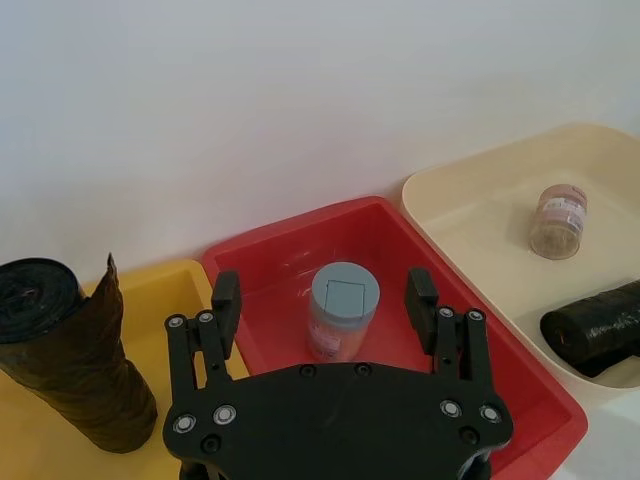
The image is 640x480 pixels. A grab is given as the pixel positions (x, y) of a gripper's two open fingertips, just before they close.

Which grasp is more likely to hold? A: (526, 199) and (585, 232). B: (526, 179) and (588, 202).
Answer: A

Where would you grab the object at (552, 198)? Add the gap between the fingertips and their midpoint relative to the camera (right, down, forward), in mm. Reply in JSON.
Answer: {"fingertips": [[521, 212], [585, 234]], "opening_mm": 73, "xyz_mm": [271, -25, 457]}

